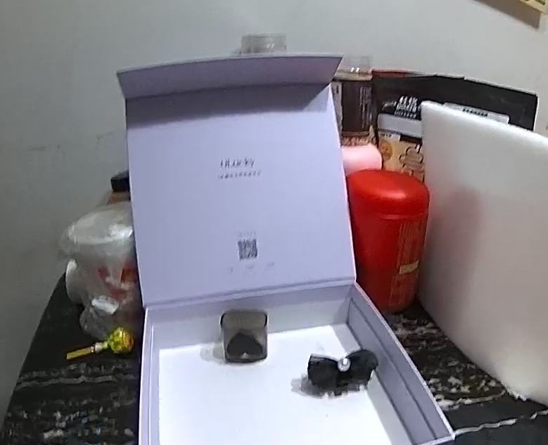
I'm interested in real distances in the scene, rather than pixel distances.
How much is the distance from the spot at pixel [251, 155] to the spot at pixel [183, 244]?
117 millimetres

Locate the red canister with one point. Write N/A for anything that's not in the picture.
[388, 240]

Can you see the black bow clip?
Yep

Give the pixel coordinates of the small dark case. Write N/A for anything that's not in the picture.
[244, 337]

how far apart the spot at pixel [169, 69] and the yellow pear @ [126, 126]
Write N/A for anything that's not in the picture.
N/A

